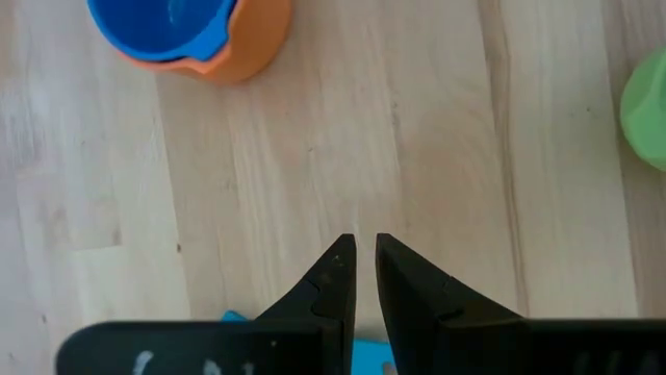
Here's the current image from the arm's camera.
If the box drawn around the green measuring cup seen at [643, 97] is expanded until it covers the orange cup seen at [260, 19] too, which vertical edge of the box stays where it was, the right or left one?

Right

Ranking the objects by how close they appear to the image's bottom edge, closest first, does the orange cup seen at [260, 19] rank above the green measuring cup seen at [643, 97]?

No

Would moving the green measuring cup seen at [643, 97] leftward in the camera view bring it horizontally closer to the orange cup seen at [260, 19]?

Yes

